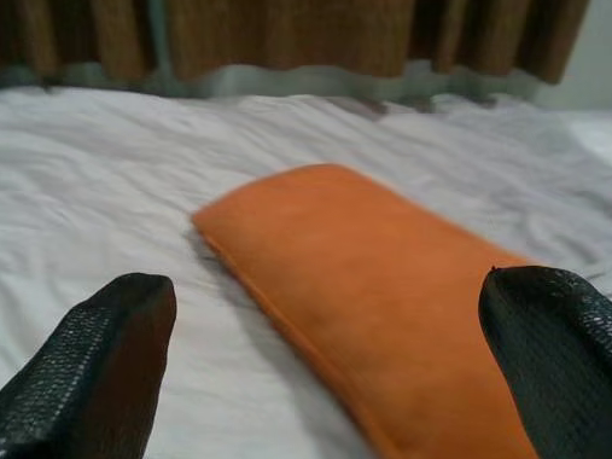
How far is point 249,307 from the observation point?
498 millimetres

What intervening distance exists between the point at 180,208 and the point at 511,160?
1.955 feet

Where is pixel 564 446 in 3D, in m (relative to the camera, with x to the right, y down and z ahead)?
(0.039, 0.032, 0.072)

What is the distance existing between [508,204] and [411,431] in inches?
21.96

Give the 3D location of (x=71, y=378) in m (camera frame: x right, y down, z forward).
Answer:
(-0.030, 0.019, 0.062)

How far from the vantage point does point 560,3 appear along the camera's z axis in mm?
1014

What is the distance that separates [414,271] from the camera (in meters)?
0.386

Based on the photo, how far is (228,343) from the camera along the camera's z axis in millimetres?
461

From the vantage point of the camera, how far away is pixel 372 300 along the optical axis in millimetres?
369

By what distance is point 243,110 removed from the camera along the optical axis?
1003 millimetres

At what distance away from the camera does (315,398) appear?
1.326ft

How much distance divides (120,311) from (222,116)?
0.920 metres

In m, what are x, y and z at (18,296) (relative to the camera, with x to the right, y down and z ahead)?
(-0.296, 0.069, 0.492)

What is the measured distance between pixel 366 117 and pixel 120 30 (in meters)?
0.501

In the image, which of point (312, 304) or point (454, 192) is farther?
point (454, 192)

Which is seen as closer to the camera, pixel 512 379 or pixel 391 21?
pixel 512 379

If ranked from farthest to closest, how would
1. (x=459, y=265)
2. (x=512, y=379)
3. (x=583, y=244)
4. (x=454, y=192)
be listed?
(x=454, y=192), (x=583, y=244), (x=459, y=265), (x=512, y=379)

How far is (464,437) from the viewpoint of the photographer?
282mm

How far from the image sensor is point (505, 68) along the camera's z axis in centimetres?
105.9

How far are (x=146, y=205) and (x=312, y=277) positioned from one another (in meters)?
0.345

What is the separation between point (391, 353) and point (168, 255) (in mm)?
335

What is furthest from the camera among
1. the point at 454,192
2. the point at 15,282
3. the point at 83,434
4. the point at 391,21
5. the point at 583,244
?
the point at 391,21
